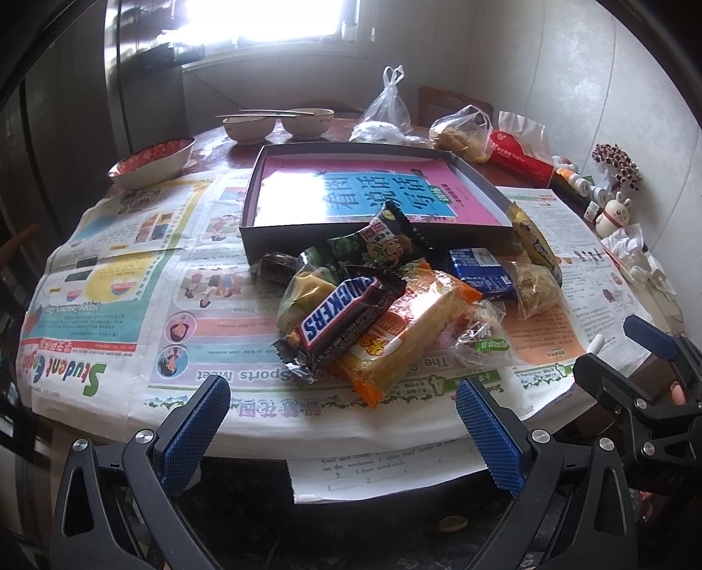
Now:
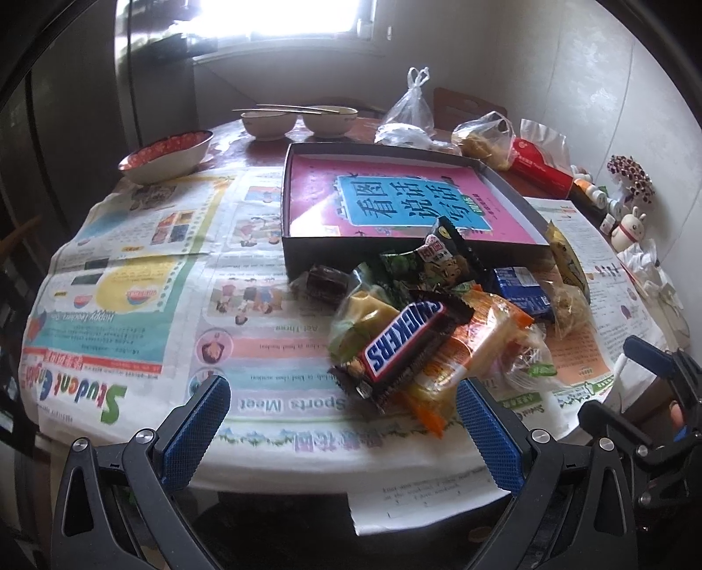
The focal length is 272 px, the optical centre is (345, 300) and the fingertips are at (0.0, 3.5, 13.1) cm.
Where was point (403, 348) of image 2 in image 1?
[334, 319]
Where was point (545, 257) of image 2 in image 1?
[512, 240]
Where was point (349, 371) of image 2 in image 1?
[289, 342]
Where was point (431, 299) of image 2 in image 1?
[366, 274]
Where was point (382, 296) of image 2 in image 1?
[326, 276]
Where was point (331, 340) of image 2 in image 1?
[278, 317]
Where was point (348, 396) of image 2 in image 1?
[288, 366]
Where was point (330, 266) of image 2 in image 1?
[282, 252]
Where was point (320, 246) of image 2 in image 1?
[274, 234]
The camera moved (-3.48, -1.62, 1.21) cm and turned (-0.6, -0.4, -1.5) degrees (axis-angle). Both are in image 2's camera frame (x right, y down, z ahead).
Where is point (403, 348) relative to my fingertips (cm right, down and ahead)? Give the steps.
In image 1: (334, 319)
Lens distortion: small
Corrected for the turn = (334, 319) rotated by (0.6, 0.4, 1.5) degrees = (335, 316)
Shift in x = 335 - 403 = -68 px
Pixels from centre = 335 - 345 = -10 px
Depth = (focal length * move right - pixels from centre * move ahead) / shift = (272 * (-3.48) - (-10) * 1.21) / (-68) = (-946.56 - (-12.1)) / (-68) = -934.46 / (-68) = 13.7 cm
Right of the camera = (x - centre x) * depth / focal length = (403 - 345) * 13.7 / 272 = 2.9 cm
Down from the camera = (y - centre y) * depth / focal length = (348 - 300) * 13.7 / 272 = 2.4 cm
Offset = (right, down, depth) - fingertips = (2.9, 2.4, 13.7) - (0.0, 3.5, 13.1) = (2.9, -1.1, 0.6) cm
Between the fingers? maybe
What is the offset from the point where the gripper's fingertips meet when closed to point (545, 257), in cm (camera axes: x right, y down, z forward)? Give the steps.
In image 1: (512, 240)
Lens distortion: too large to triangulate
Estimated depth: about 23.3 cm
Right of the camera: about 21.5 cm
Down from the camera: about -4.7 cm
Offset = (right, down, depth) - fingertips = (21.5, -4.7, 23.3) - (0.0, 3.5, 13.1) = (21.5, -8.2, 10.2) cm
Between the fingers? no
